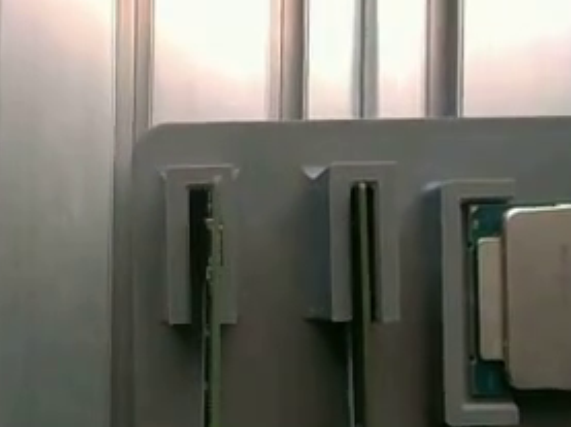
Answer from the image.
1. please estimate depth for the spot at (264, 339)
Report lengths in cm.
20.2 cm.
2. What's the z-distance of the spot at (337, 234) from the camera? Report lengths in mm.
184 mm.
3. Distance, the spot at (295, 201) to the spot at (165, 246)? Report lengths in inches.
1.4 in.
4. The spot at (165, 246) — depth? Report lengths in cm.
20.1 cm.
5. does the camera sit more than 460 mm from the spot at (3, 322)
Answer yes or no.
No.
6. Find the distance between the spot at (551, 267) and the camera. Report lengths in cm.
19.8 cm.
